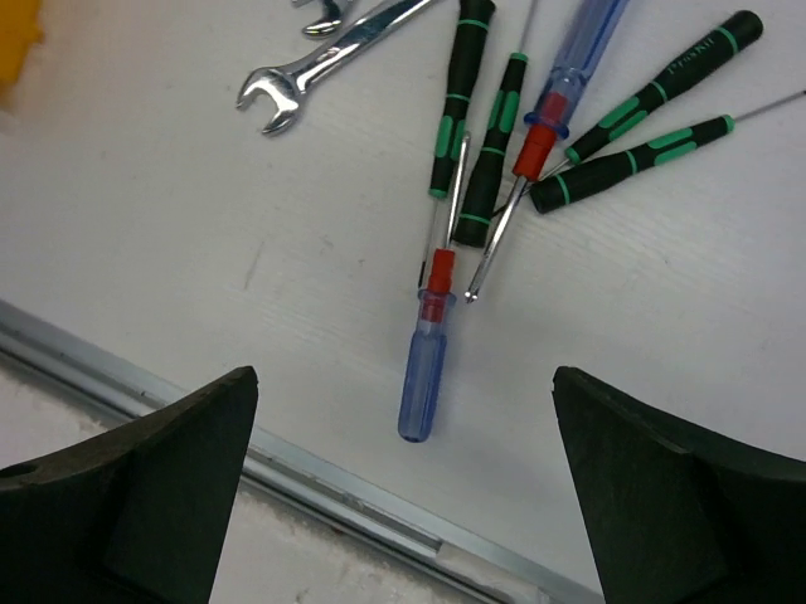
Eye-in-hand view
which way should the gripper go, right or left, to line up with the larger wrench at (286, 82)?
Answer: left
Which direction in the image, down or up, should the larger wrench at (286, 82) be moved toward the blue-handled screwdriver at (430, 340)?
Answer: down
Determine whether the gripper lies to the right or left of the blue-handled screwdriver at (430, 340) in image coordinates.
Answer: left
